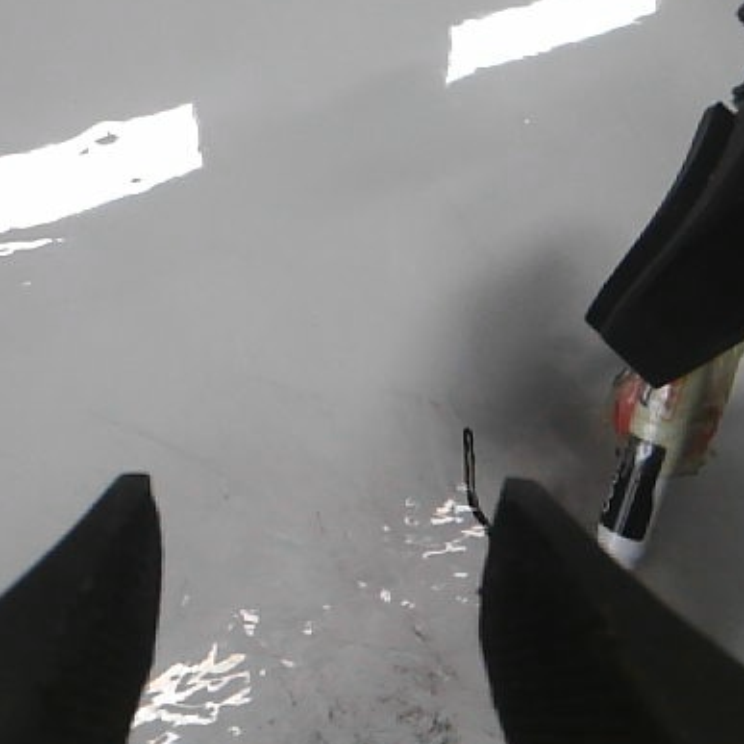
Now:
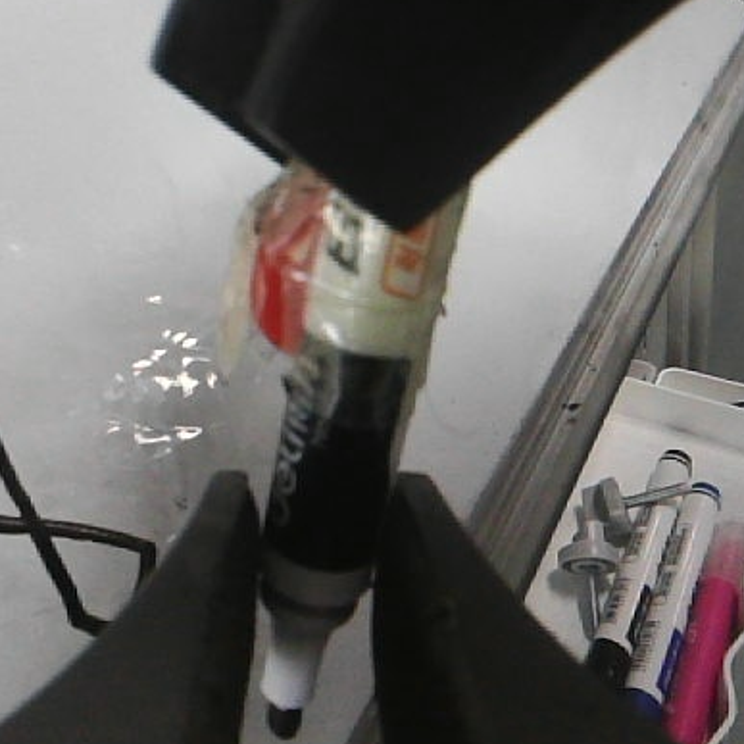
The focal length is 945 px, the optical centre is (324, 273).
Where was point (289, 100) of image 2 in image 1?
moved
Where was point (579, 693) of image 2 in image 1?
on the gripper
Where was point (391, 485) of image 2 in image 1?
on the gripper
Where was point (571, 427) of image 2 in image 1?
out of view
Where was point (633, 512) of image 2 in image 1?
out of view
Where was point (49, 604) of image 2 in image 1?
hidden
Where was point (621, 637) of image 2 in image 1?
out of view
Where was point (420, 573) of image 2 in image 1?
on the gripper
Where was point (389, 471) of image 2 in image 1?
on the gripper
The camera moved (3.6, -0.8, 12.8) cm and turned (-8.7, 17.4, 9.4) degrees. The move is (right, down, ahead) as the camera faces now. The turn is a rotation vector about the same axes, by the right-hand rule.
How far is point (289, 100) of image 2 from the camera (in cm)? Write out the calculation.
In image 1: it moved, so can't triangulate
Estimated depth ≈ 8.8 cm
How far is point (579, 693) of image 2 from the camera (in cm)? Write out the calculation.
In image 1: it moves with the camera, so can't triangulate
Estimated depth ≈ 7.1 cm
